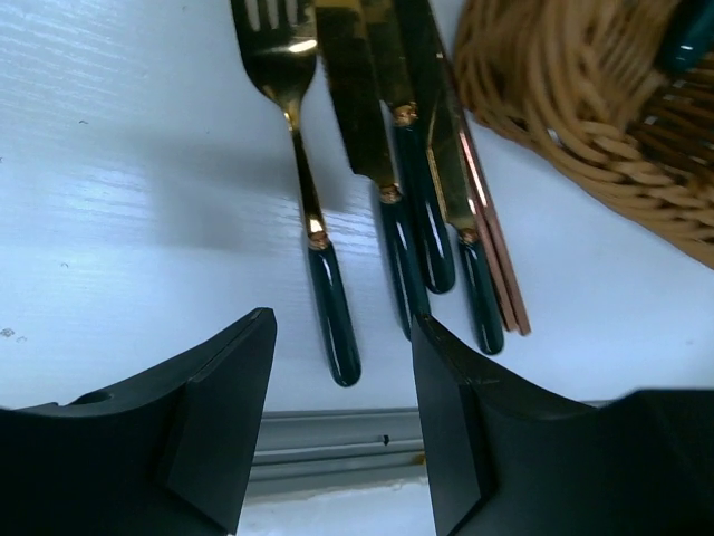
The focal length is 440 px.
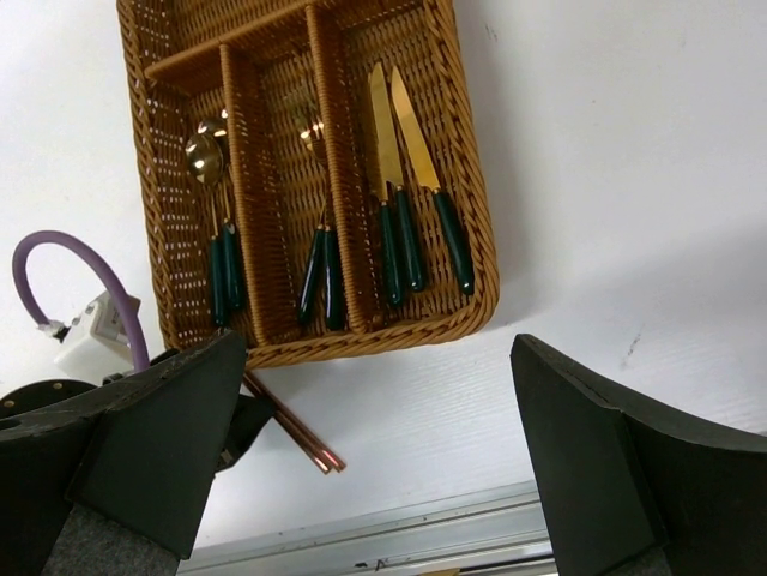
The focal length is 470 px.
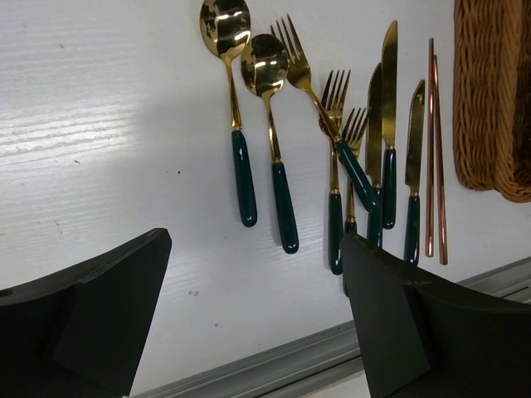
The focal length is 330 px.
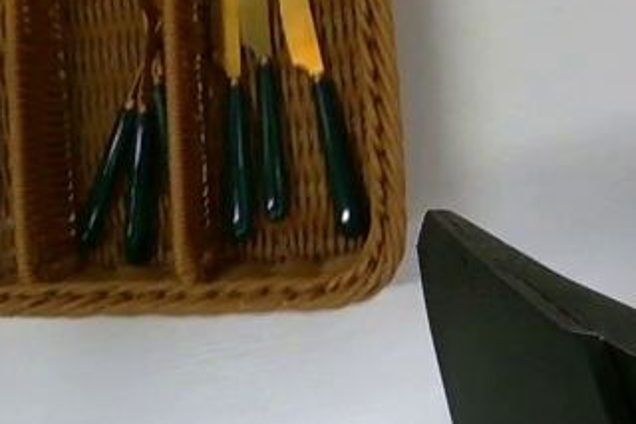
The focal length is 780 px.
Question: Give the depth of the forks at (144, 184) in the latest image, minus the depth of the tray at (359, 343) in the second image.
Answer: 8.6 cm

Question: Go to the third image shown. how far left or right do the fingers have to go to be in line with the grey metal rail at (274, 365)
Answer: Right: 1.5 cm

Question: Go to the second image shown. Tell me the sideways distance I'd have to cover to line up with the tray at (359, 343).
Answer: Left: 1.9 cm

